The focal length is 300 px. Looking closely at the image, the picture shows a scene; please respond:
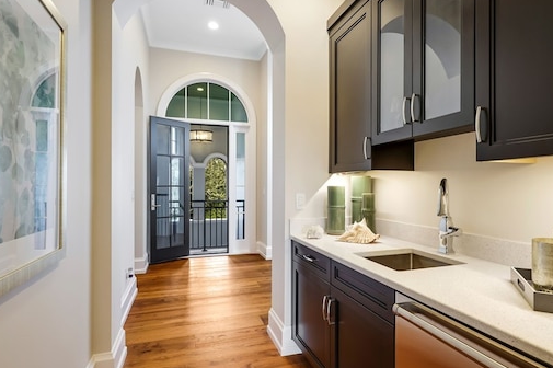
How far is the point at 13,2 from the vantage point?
3.30 ft

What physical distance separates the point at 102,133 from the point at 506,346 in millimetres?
2181

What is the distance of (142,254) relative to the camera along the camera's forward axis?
4.29m

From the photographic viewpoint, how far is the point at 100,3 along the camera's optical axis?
1951 mm

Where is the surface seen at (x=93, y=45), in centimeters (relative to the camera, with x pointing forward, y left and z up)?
(191, 112, 85)

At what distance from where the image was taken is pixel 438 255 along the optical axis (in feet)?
5.14

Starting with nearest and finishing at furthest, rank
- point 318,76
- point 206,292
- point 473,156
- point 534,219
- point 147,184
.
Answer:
point 534,219 → point 473,156 → point 318,76 → point 206,292 → point 147,184

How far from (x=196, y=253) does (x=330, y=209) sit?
4020mm

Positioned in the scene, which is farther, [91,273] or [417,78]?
[91,273]

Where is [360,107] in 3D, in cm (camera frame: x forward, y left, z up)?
(198, -55, 50)

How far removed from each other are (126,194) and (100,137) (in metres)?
1.32

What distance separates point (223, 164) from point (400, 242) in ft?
17.4

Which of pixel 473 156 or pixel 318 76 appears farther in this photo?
pixel 318 76

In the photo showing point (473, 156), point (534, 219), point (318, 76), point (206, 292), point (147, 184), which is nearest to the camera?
point (534, 219)

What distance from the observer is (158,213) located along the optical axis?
471 centimetres

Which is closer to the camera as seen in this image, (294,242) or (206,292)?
(294,242)

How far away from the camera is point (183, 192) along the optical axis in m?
5.08

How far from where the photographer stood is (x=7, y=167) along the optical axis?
967 mm

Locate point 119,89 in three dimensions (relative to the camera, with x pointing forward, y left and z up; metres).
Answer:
(2.31, 1.17, 0.71)

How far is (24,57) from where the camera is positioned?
1.08 m

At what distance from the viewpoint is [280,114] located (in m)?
2.37

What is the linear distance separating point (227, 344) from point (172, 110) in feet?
12.9

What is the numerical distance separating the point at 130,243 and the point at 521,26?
3.68 metres
